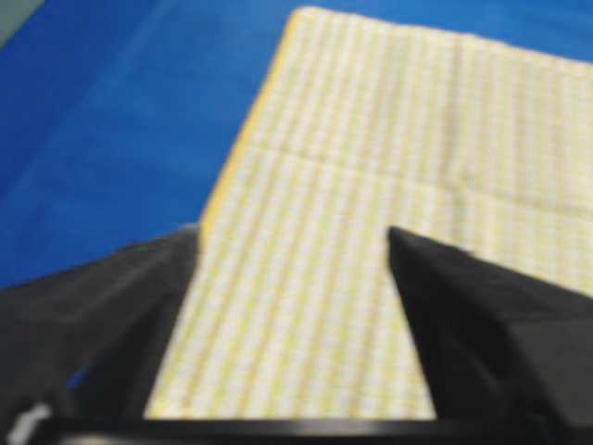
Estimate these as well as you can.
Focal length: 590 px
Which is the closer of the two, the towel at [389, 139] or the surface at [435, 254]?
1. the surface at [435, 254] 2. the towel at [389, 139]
1. the surface at [435, 254]
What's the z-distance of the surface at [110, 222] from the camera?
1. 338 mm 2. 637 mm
1. 338 mm
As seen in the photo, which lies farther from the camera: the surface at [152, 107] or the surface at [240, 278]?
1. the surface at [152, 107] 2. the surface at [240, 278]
1. the surface at [152, 107]
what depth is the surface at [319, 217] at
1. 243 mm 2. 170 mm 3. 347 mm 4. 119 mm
3. 347 mm
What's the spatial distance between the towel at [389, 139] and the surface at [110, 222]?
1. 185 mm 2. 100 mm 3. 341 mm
1. 185 mm
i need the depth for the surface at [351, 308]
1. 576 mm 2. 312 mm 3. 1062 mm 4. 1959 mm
2. 312 mm
